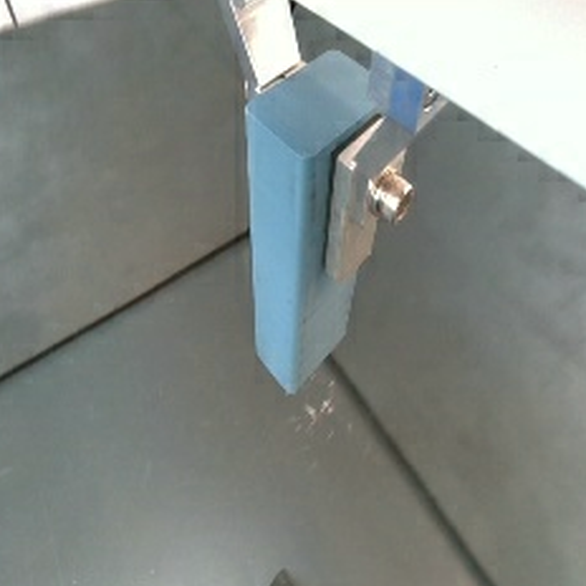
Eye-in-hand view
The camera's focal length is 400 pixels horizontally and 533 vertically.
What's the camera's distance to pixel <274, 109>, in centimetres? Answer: I'd estimate 12.1 centimetres.
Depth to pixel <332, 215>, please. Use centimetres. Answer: The camera is 12.7 centimetres from pixel <332, 215>.
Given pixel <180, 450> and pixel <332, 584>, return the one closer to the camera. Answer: That's pixel <332, 584>.
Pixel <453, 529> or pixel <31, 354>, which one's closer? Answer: That would be pixel <453, 529>.
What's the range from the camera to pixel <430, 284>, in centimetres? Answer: I'd estimate 32.2 centimetres.
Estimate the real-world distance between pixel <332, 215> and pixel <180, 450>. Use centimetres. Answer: About 25.5 centimetres.
